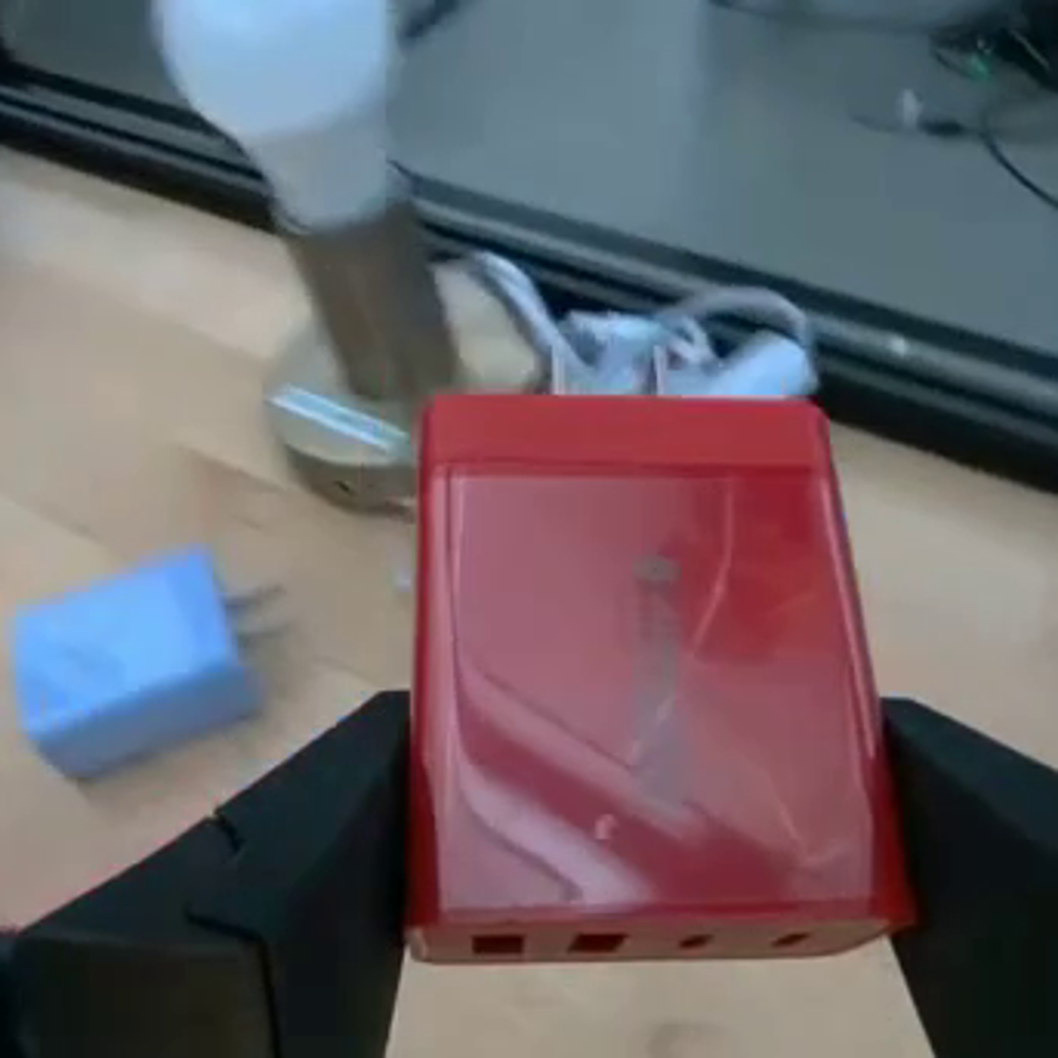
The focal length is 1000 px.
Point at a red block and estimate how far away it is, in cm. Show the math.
Location: (643, 695)
Edge pixels: (414, 680), (874, 680)
Apparent span = 874 - 414 = 460 px
Real span ~ 4.2 cm
Distance = focal length * real span / apparent span = 1000 * 4.2 / 460 = 9.1 cm
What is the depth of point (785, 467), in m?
0.102
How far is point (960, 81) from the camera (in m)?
1.834
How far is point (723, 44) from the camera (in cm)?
199.2
